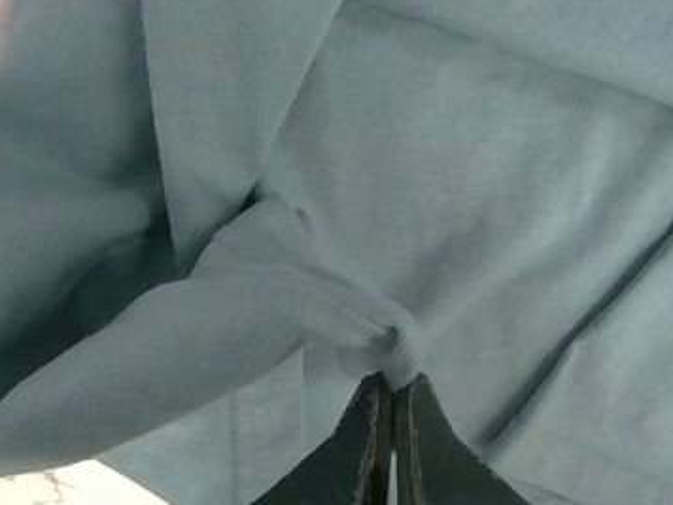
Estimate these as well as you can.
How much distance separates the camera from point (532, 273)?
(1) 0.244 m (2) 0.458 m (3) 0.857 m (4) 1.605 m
(1) 0.244 m
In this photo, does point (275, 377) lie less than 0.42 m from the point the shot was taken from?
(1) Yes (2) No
(1) Yes
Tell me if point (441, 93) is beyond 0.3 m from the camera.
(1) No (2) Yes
(1) No
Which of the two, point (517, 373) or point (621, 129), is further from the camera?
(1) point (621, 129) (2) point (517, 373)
(2) point (517, 373)
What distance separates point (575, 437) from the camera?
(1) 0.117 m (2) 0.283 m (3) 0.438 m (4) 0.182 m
(2) 0.283 m
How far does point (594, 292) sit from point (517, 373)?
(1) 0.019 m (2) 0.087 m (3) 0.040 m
(3) 0.040 m
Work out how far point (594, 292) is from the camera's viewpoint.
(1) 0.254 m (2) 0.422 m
(1) 0.254 m
